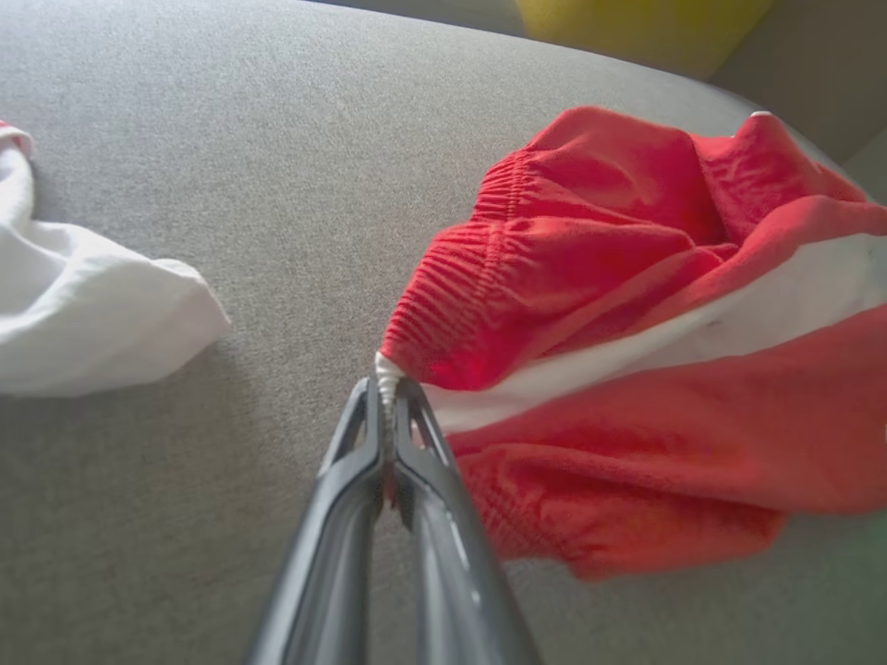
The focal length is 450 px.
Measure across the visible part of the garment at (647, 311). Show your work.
Real span ≈ 17.0 cm
Edges: (558, 118), (757, 549)
Apparent span = √((757 − 558)² + (549 − 118)²) = 475 px
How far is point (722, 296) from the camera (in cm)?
14.1
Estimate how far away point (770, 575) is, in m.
0.146
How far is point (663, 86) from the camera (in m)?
0.380
